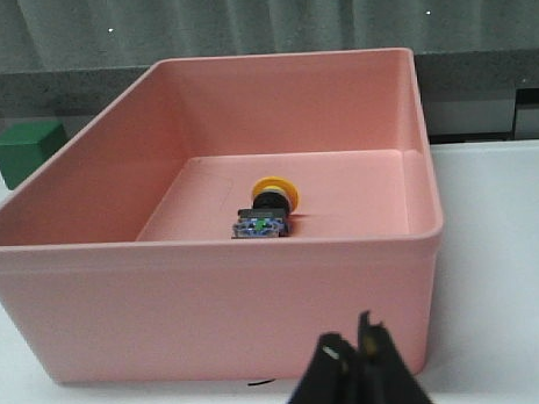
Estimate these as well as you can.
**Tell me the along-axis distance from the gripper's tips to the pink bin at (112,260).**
15.5 cm.

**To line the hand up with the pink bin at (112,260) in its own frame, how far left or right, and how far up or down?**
Left by 11.7 cm / down by 4.6 cm.

